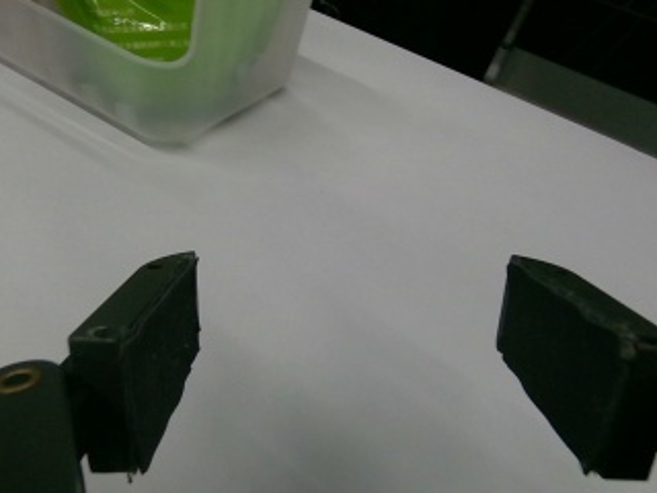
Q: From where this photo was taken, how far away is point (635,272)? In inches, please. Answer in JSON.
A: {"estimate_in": 10.1}
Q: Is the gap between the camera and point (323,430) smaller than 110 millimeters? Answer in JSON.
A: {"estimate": false}
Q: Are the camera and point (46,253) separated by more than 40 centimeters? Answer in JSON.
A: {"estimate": false}
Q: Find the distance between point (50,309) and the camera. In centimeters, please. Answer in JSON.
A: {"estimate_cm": 16.0}
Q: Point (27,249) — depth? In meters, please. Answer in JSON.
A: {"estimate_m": 0.176}
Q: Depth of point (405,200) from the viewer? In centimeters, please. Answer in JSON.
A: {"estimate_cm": 25.8}
